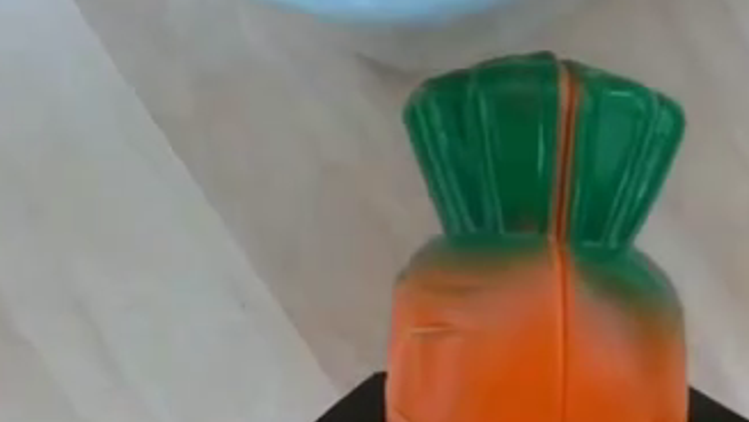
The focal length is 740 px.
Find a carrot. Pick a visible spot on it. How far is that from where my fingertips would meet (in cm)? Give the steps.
Where the fingertips would meet: at (539, 417), depth: about 11.0 cm
Carrot: at (539, 386), depth: about 7.9 cm
Forward = object depth - fingertip depth = 7.9 - 11.0 = -3.1 cm
Right of the fingertips: about -0.3 cm
Down from the fingertips: about -0.9 cm
Total distance = sqrt(forward^2 + right^2 + down^2) = sqrt((-3.1)^2 + (-0.3)^2 + (-0.9)^2) = 3.2 cm
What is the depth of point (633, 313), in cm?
8.3
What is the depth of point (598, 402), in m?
0.079
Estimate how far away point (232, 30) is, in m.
0.145
